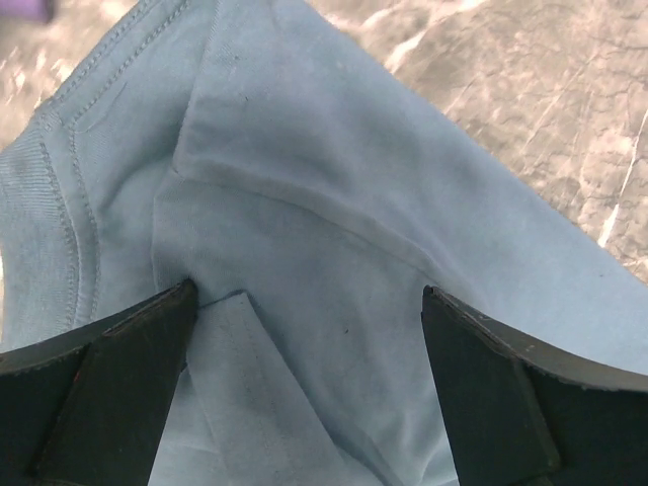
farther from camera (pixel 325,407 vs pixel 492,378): pixel 325,407
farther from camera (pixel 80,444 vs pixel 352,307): pixel 352,307
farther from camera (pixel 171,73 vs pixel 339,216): pixel 339,216
